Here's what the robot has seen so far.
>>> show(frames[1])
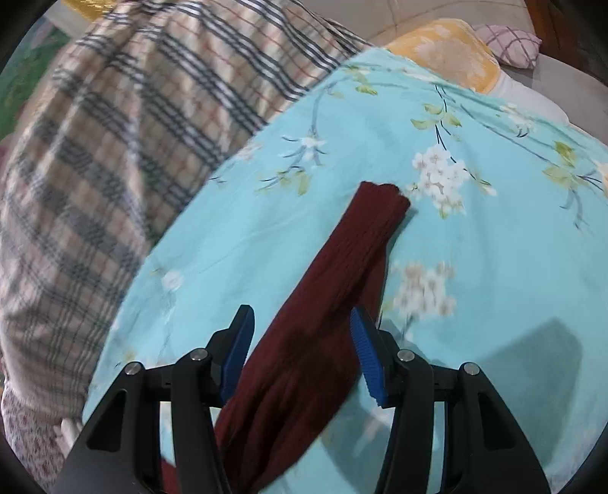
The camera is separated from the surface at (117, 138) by 237mm.
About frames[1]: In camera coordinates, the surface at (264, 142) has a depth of 278mm.
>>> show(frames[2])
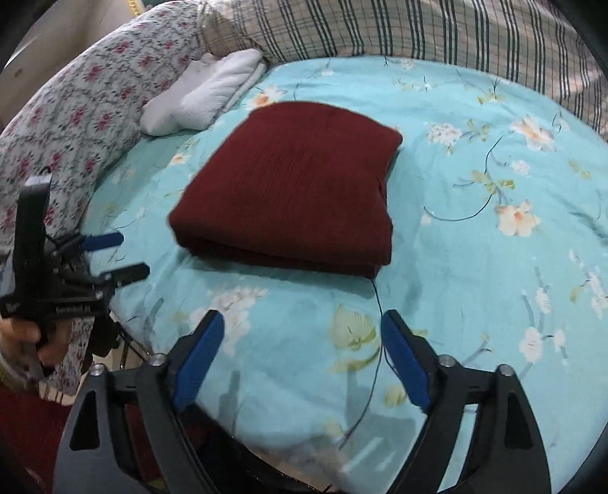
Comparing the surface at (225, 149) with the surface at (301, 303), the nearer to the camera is the surface at (301, 303).
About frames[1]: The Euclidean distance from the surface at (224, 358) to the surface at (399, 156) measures 193mm.
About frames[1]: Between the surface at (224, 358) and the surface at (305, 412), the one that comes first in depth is the surface at (224, 358).
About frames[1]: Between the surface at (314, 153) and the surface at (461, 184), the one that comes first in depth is the surface at (461, 184).
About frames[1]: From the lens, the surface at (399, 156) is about 177mm away.
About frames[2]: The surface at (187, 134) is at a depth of 501mm.
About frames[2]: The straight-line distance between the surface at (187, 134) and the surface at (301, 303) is 545mm.
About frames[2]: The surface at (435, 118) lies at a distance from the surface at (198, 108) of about 516mm.
